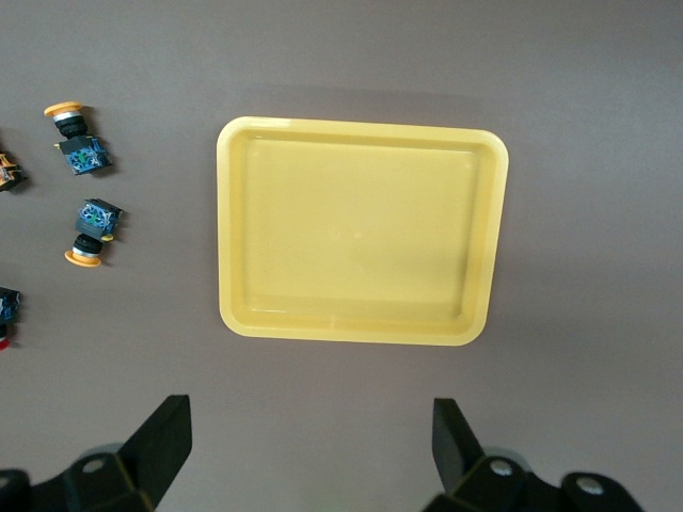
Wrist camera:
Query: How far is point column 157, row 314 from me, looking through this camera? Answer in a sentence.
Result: It's about 54.5cm away.
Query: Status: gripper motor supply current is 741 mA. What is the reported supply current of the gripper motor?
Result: The reported supply current of the gripper motor is 741 mA.
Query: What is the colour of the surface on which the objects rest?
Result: Grey.
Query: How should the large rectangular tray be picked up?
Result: Grip it by its raised rim.
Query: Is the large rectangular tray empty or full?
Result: Empty.
